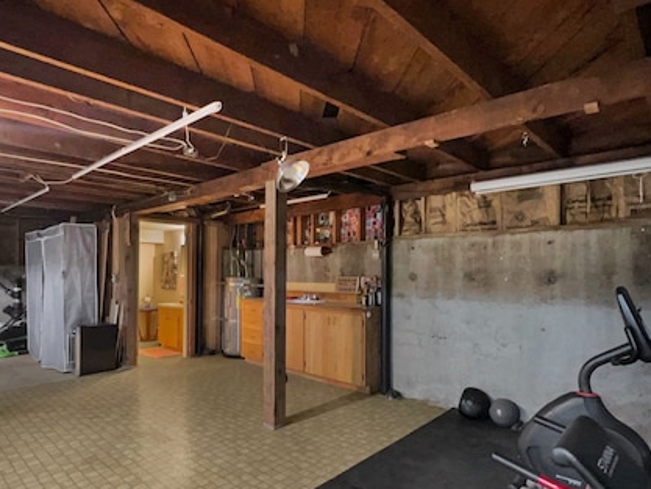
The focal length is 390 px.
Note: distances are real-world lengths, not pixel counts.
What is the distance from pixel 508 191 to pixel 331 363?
113 inches

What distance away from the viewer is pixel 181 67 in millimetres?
2387

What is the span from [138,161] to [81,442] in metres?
2.63

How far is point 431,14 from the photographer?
189cm

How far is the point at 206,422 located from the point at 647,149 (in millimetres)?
4548

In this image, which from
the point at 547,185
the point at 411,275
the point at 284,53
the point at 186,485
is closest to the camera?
the point at 284,53

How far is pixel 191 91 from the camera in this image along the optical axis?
2410mm

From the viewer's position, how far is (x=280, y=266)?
3.78 metres

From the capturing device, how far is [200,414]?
12.6 ft

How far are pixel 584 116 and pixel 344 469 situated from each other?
3.43 m

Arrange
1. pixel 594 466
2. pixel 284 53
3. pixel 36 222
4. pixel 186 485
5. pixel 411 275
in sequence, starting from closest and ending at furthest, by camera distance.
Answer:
1. pixel 594 466
2. pixel 284 53
3. pixel 186 485
4. pixel 411 275
5. pixel 36 222

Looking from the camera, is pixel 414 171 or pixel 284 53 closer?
pixel 284 53

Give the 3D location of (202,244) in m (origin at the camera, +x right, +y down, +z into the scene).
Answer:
(-2.30, 0.03, 7.03)

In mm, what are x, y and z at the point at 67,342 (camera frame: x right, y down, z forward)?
(-3755, 1440, 5292)

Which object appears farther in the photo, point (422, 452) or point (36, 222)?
point (36, 222)

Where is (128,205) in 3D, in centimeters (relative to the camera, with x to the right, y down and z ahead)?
(-303, -57, 580)

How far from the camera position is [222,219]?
722cm

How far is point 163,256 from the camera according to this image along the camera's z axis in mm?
8903

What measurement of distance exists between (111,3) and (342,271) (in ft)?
14.1

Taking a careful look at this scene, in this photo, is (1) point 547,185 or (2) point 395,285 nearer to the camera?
(1) point 547,185

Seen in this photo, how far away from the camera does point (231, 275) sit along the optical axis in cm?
717

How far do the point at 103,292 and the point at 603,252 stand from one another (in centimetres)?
662

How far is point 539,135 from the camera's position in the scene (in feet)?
10.7
